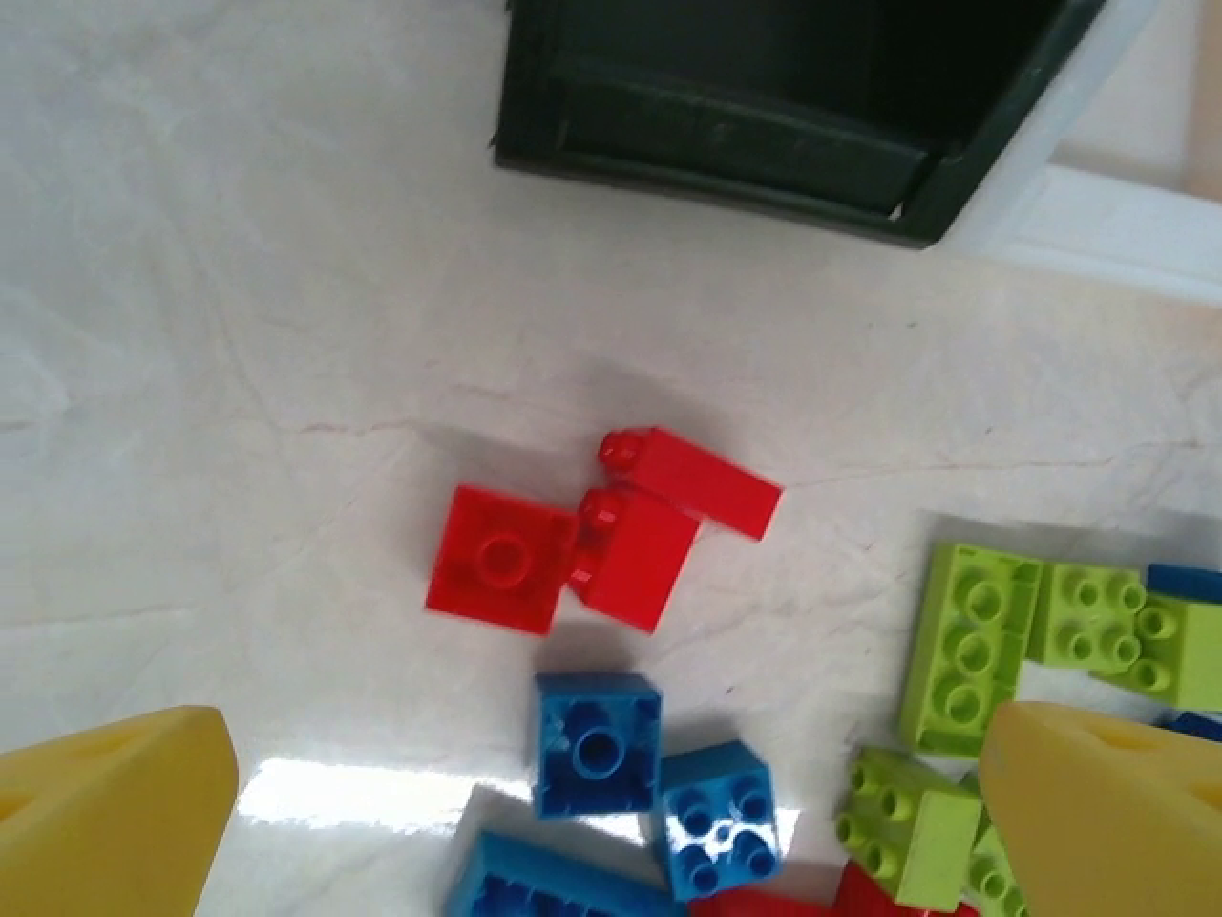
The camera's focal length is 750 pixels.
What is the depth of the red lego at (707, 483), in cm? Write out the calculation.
Real span ≈ 4.8 cm
Opposite edges: (603, 440), (774, 511)
Apparent span = √((774 − 603)² + (511 − 440)²) = 185 px
Distance = focal length × real span / apparent span = 750 × 4.8 / 185 = 19.5 cm
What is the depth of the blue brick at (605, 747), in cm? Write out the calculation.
Real span ≈ 3.1 cm
Opposite edges: (540, 746), (660, 748)
Apparent span = √((660 − 540)² + (748 − 746)²) = 120 px
Distance = focal length × real span / apparent span = 750 × 3.1 / 120 = 19.4 cm
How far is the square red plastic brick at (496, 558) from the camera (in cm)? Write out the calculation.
Real span ≈ 3.2 cm
Opposite edges: (441, 545), (567, 576)
Apparent span = √((567 − 441)² + (576 − 545)²) = 130 px
Distance = focal length × real span / apparent span = 750 × 3.2 / 130 = 18.5 cm
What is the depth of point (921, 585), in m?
0.235
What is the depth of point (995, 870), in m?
0.220
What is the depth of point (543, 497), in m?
0.209
